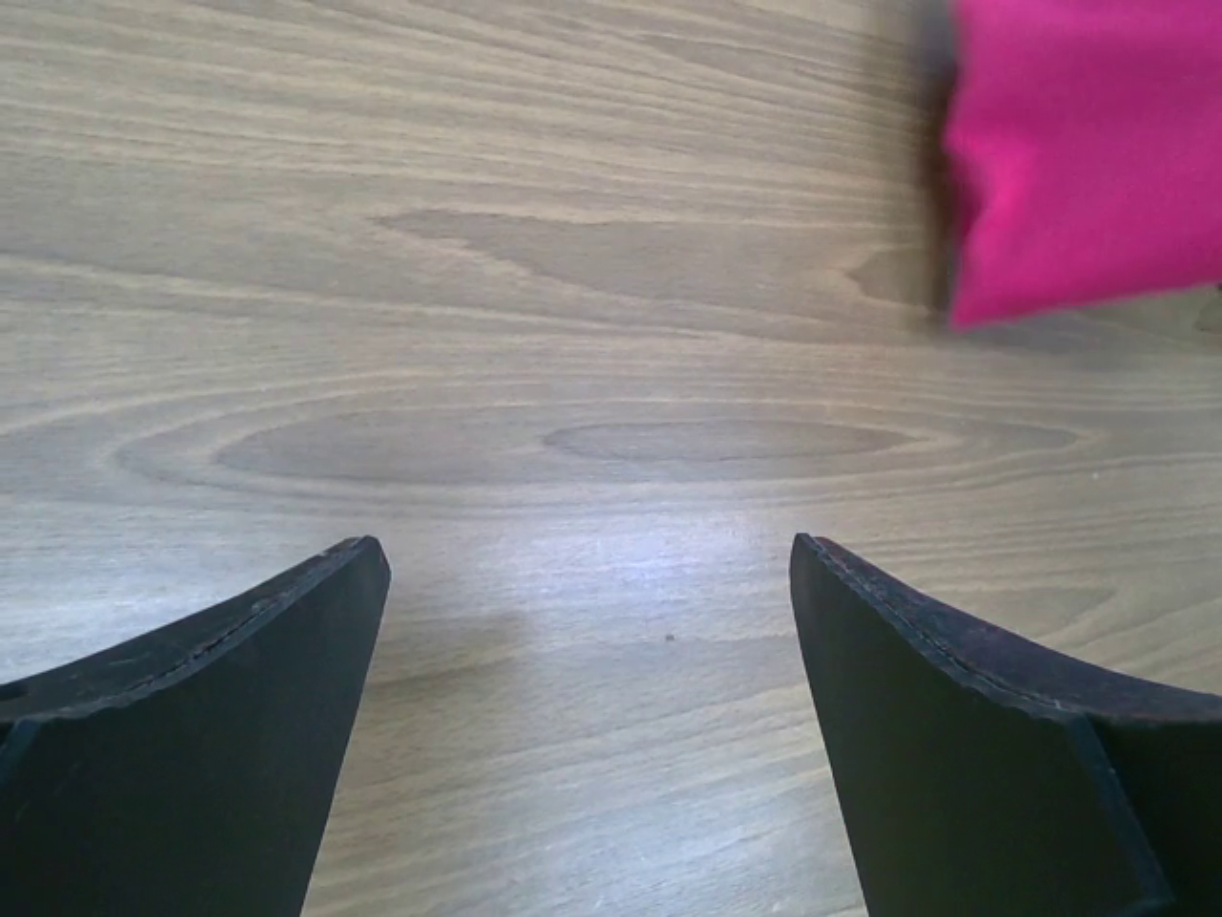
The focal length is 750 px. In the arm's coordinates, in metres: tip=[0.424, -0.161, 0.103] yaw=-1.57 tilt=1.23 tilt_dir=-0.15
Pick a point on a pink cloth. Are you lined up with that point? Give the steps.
Pink cloth: at (1083, 128)
Spot straight below the gripper: (490, 602)
Error right in the image ≈ 0.195 m
Error up in the image ≈ 0.174 m
Image right, in the arm's axes = (cos(yaw), sin(yaw)) = (cos(-1.57), sin(-1.57)) = (0.001, -1.000)
Image up, in the arm's axes = (-sin(yaw), cos(yaw)) = (1.000, 0.001)
Move = error right × image right + error up × image up = 0.195 × (0.001, -1.000) + 0.174 × (1.000, 0.001) = (0.174, -0.195) m
New position = tip + move = (0.424, -0.161) + (0.174, -0.195) = (0.598, -0.356) m
Distance to move = √(0.174² + (-0.195)²) = 0.261 m
Lined up (within 0.02 m)? 0.261 ≥ 0.02, so no
